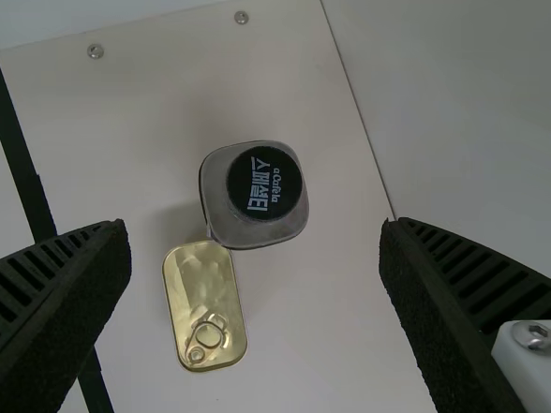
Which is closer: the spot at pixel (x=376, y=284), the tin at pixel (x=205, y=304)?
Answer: tin at pixel (x=205, y=304)
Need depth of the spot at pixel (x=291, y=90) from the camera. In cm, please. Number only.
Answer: 36.3
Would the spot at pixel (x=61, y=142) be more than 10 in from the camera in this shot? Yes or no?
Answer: yes
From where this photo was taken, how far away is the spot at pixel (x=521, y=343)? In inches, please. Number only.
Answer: 2.4
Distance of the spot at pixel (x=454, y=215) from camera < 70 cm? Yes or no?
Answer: yes
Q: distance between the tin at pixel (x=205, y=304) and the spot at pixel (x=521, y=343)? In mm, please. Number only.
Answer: 255
